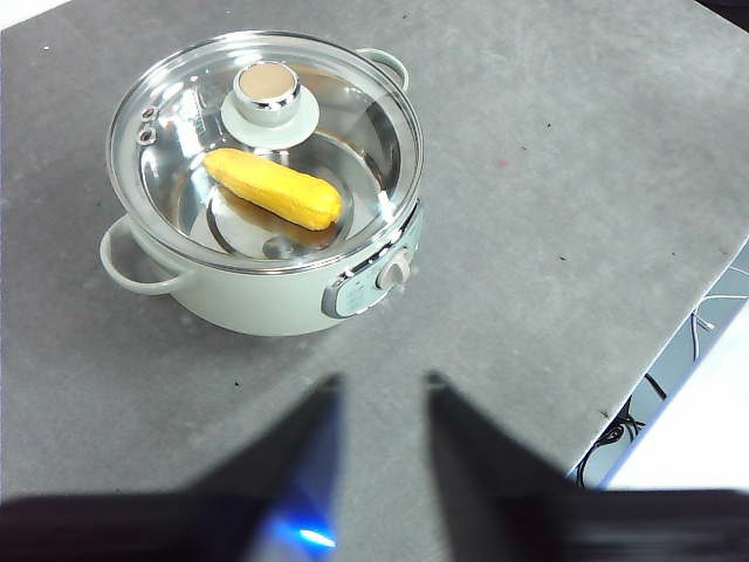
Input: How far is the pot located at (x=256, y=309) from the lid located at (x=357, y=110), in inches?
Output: 8.1 in
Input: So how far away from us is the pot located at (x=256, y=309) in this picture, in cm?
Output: 41.6 cm
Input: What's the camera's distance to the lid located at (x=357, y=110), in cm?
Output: 48.4 cm
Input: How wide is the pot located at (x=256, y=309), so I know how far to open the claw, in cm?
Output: 22.8 cm
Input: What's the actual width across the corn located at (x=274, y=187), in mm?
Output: 42 mm
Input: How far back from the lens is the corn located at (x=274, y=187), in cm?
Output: 45.6 cm
